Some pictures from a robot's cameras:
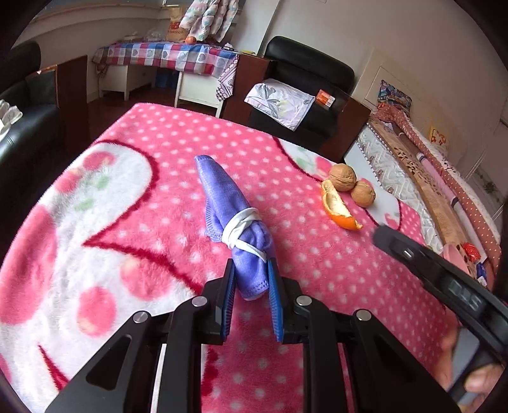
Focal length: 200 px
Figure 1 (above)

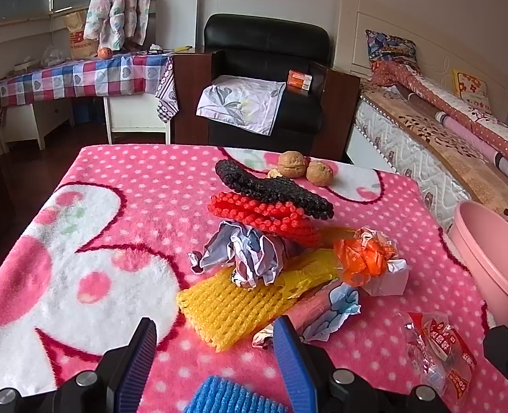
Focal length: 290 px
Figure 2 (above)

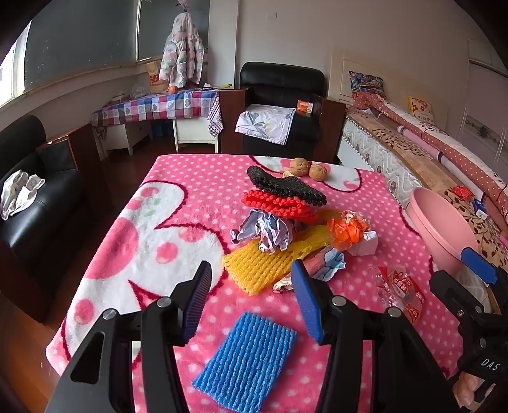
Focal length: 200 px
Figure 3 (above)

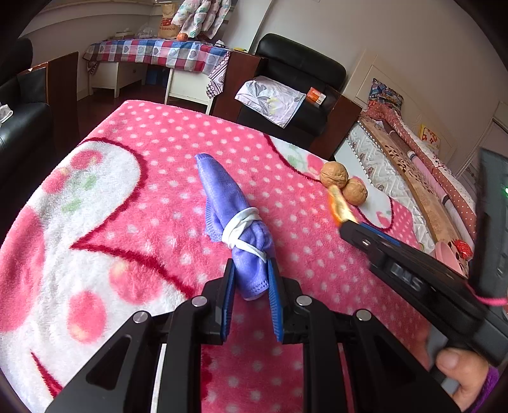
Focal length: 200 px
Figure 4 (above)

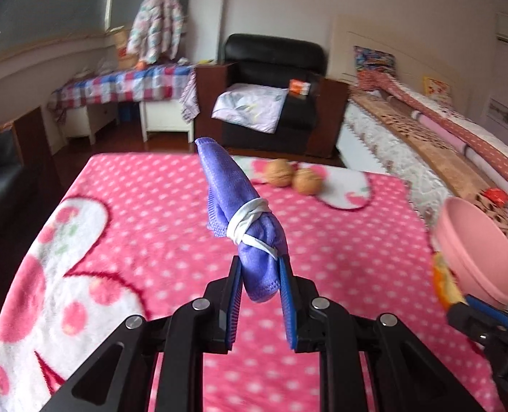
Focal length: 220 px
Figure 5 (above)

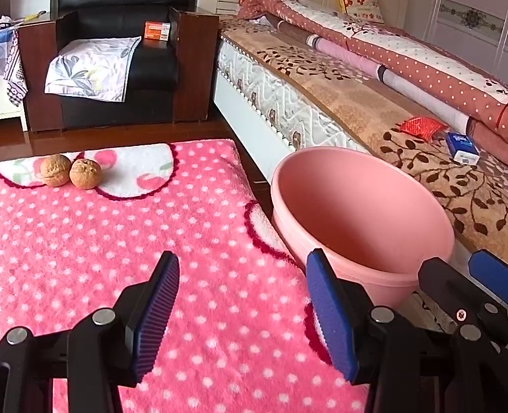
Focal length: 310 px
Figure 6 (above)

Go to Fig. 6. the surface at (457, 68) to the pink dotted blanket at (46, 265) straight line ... 85 centimetres
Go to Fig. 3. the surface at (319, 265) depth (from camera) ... 19 centimetres
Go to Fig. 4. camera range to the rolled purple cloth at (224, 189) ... 12 centimetres
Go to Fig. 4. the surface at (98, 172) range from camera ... 13 centimetres
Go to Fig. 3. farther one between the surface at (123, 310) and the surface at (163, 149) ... the surface at (163, 149)
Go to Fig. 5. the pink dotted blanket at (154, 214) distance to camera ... 23 centimetres
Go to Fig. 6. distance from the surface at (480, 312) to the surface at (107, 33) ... 178 centimetres
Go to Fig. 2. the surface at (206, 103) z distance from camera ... 132 centimetres
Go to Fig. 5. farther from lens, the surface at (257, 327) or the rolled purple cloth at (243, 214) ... the surface at (257, 327)
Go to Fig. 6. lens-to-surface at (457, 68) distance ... 58 centimetres
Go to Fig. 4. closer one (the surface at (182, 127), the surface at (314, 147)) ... the surface at (182, 127)
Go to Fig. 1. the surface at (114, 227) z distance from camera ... 12 centimetres
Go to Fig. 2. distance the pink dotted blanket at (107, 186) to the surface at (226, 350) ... 24 centimetres
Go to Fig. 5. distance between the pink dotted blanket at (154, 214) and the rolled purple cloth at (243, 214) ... 15 centimetres
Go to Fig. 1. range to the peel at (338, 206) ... 20 centimetres
